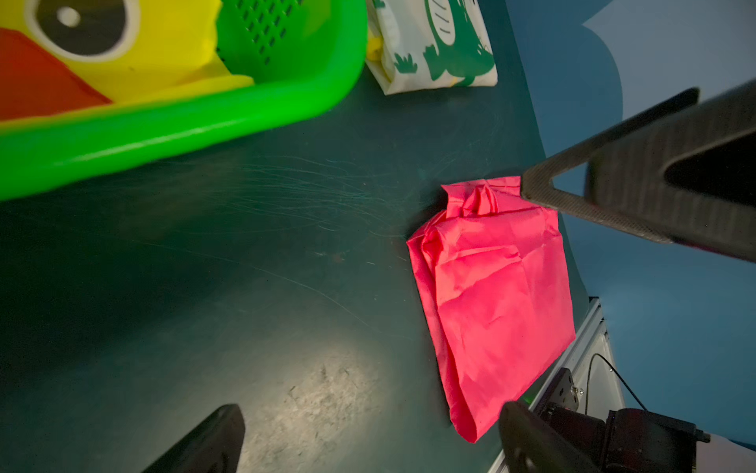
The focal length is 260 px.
(1) Left or right of the gripper: the bright green perforated plastic basket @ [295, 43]?
Solution: left
(2) does the red sheet @ [486, 252] fall within 13 centimeters of gripper tips
(yes/no)
Solution: no
(3) In this picture, how far from the camera is the bright green perforated plastic basket (cm)?
Solution: 14.7 centimeters
